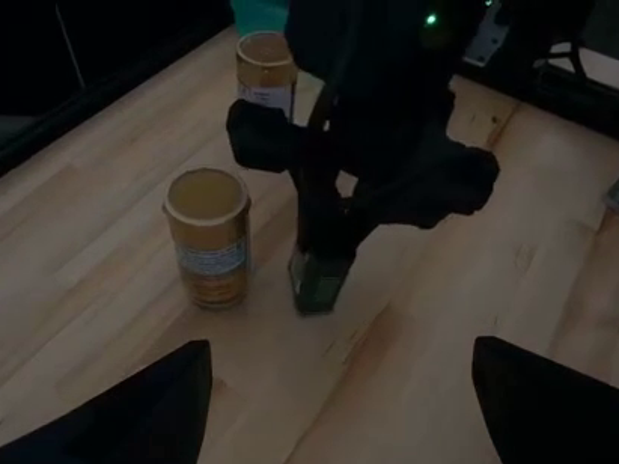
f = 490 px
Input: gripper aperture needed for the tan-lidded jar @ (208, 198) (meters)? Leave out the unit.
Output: 0.054
